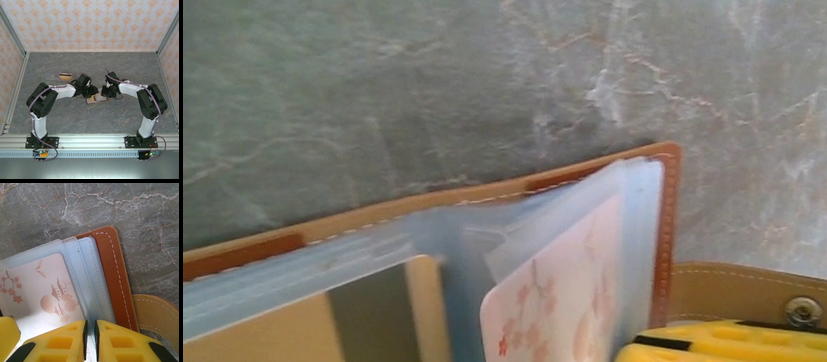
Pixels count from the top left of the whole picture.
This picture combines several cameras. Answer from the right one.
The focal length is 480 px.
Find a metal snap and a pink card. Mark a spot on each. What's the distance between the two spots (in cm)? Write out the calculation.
Metal snap: pixel (803, 311), depth ~ 15.1 cm
Pink card: pixel (562, 303), depth ~ 9.5 cm
Difference across the image ~ 7.9 cm
Depth difference = 15.1 - 9.5 = 5.6 cm
Total distance = sqrt(difference across the image**2 + depth difference**2) = sqrt(7.9**2 + 5.6**2) = 9.7 cm
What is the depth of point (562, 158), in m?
0.111
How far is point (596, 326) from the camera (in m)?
0.113
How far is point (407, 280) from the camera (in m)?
0.075
